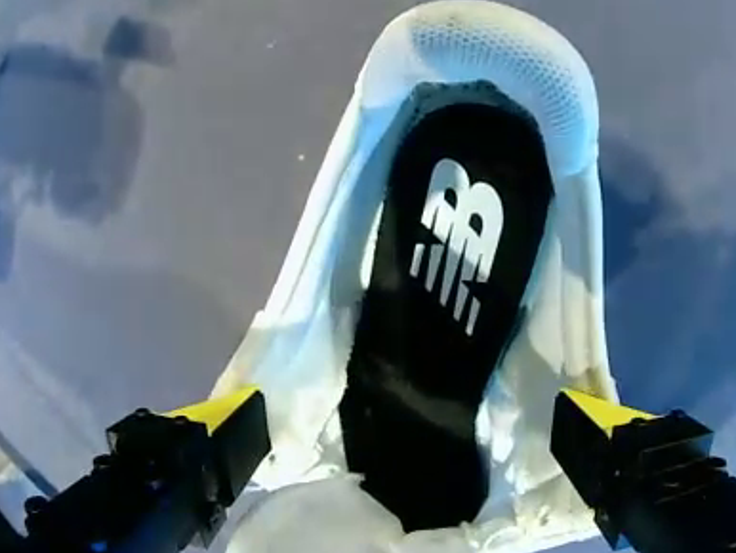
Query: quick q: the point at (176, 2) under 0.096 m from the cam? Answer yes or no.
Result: No.
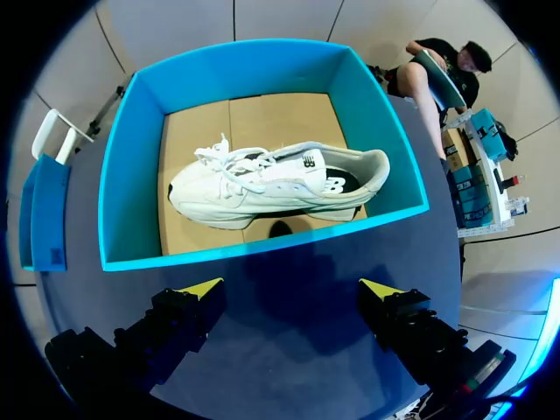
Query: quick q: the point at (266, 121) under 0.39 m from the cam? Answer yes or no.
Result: Yes.
